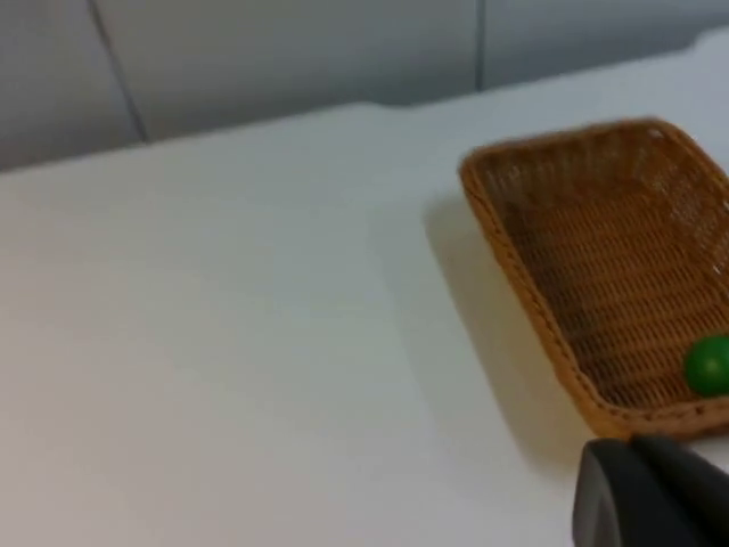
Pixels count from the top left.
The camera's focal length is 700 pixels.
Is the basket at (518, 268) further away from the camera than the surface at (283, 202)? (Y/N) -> N
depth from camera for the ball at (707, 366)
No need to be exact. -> 463 millimetres
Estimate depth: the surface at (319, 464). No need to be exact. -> 473 millimetres
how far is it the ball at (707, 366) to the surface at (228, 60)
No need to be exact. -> 562 millimetres
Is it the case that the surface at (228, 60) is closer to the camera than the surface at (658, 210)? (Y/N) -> N
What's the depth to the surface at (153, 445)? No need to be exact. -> 495 millimetres
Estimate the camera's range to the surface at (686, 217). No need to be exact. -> 588 millimetres
